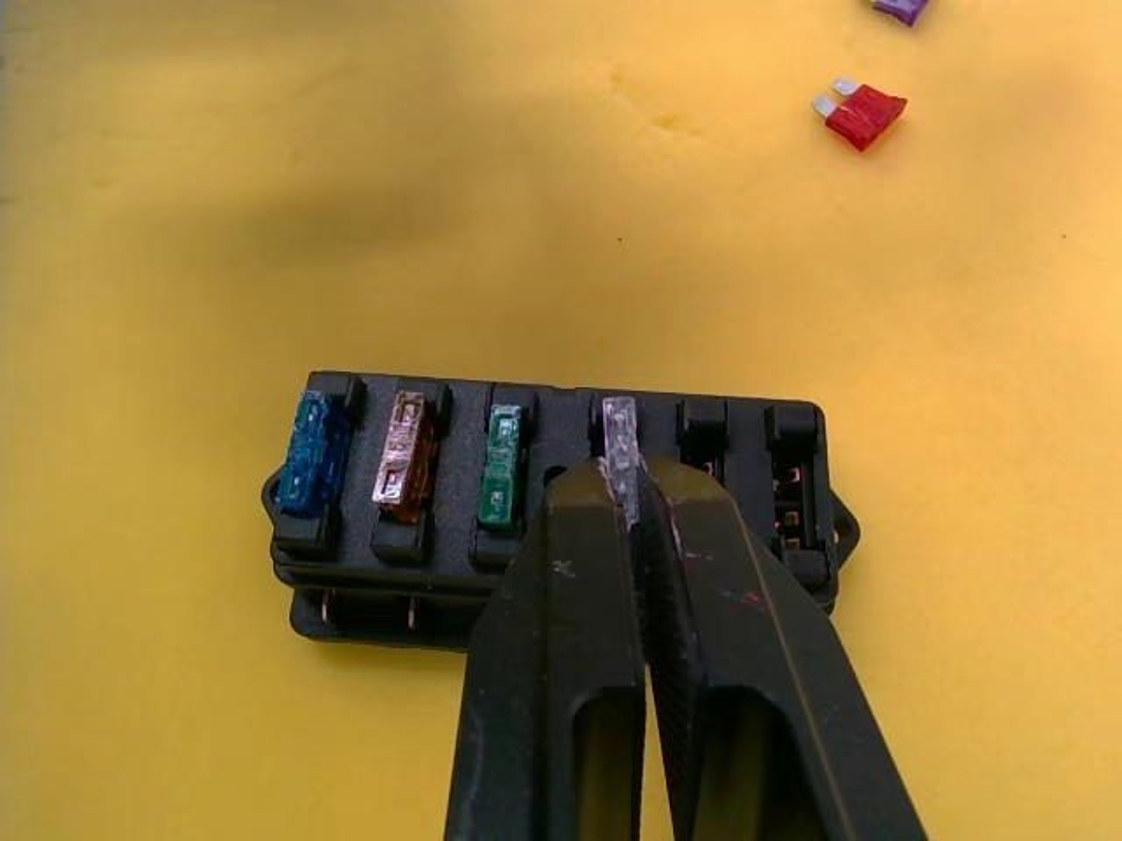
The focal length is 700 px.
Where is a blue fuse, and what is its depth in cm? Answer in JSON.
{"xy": [318, 445], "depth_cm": 11.9}
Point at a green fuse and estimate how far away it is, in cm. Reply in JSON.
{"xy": [504, 430], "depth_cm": 11.9}
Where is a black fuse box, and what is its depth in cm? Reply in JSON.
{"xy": [376, 579], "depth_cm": 11.6}
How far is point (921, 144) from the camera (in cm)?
17.9
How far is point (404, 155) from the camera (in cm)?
17.4
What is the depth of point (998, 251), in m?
0.17
